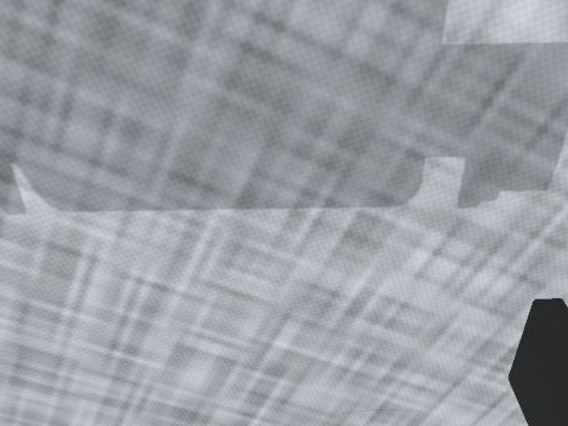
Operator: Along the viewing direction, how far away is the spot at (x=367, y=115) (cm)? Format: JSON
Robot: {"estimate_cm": 12.4}
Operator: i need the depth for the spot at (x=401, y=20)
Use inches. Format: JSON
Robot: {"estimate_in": 4.4}
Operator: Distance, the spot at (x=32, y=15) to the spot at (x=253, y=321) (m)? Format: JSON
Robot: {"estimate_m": 0.099}
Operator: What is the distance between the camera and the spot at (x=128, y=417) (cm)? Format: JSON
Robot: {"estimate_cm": 18.6}
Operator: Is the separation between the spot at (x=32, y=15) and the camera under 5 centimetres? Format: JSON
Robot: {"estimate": false}
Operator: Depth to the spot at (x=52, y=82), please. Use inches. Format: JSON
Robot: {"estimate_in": 4.7}
